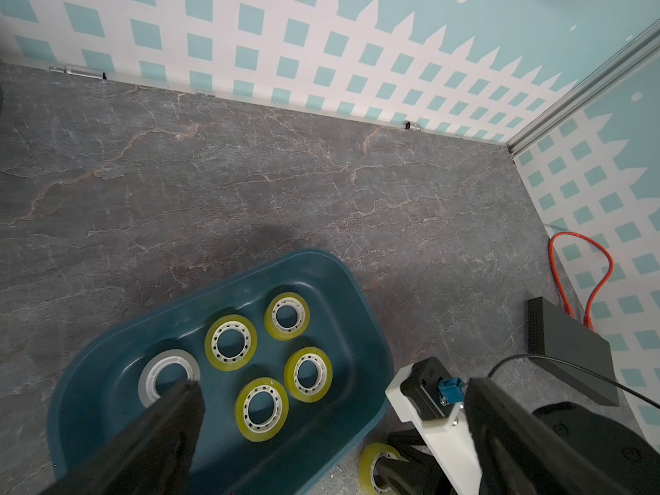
the tape roll at pixel <291, 300> left/right of gripper:
left
the tape roll at pixel <291, 300> offset from the fingertips along pointing direction:
186 millimeters
